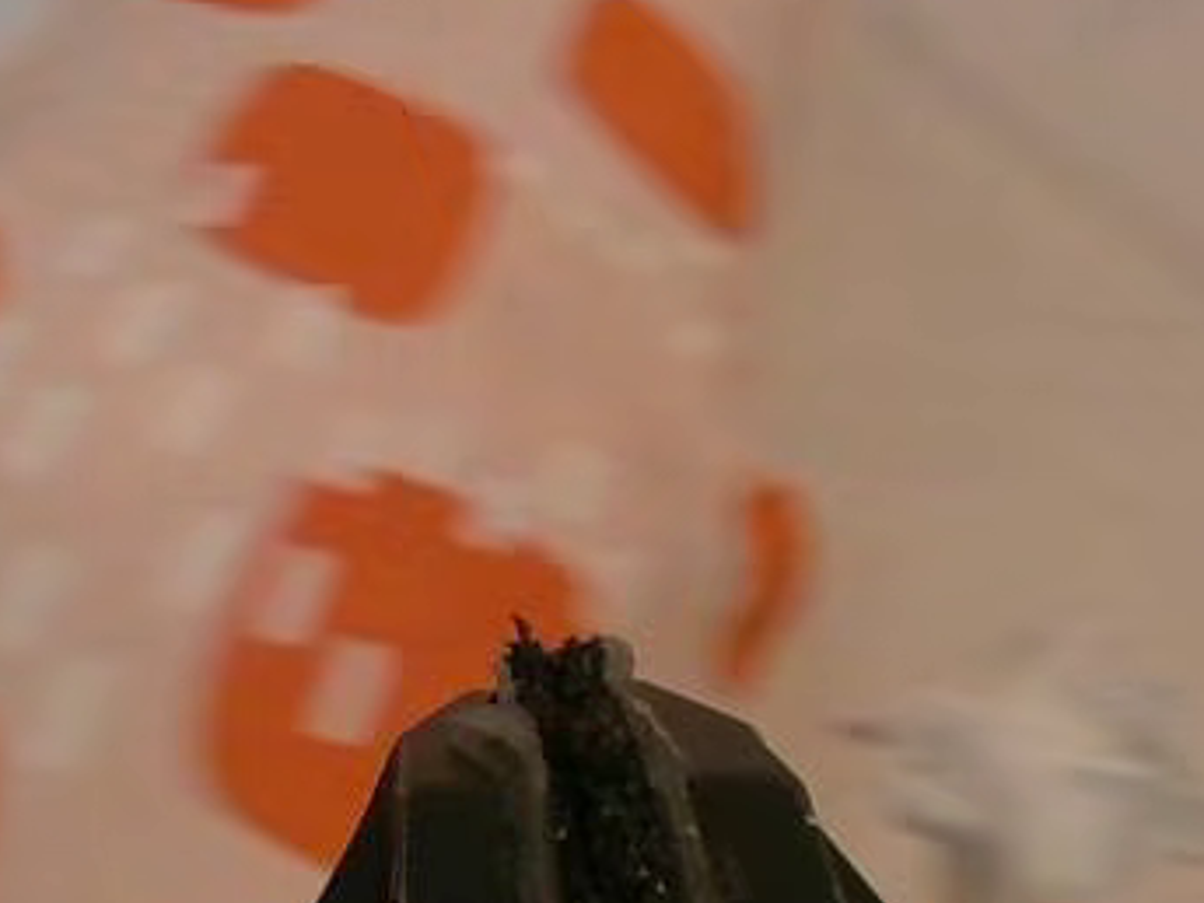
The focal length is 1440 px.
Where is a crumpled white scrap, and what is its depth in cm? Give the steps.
Pixel: (1030, 789)
Endpoints: (1029, 661), (1107, 886)
Apparent span = √((1107 - 1029)² + (886 - 661)²) = 238 px
True span ≈ 6.2 cm
Depth = focal length × true span / apparent span = 1440 × 6.2 / 238 = 37.5 cm
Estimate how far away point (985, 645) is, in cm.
38.4
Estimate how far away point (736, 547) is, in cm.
27.7
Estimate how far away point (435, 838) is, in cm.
7.8
